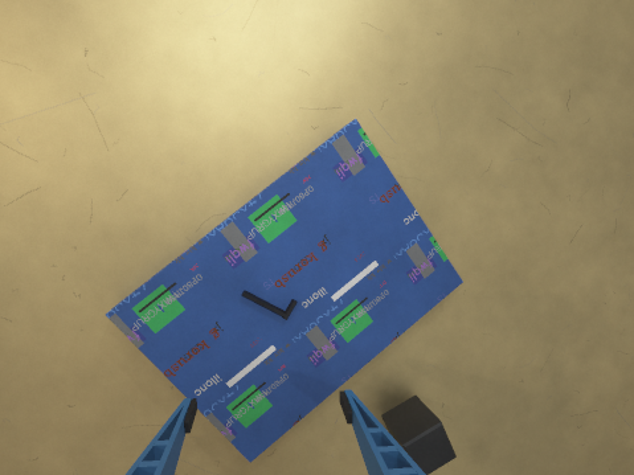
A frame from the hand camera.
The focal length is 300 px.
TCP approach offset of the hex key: 6.4 cm
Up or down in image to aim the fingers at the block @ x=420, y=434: down
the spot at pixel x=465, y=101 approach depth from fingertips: 11.2 cm
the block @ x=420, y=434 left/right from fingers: 11.5 cm right
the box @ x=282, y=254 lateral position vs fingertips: 1.1 cm right
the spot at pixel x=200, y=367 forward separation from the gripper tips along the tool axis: 6.1 cm
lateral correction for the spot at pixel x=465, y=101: right
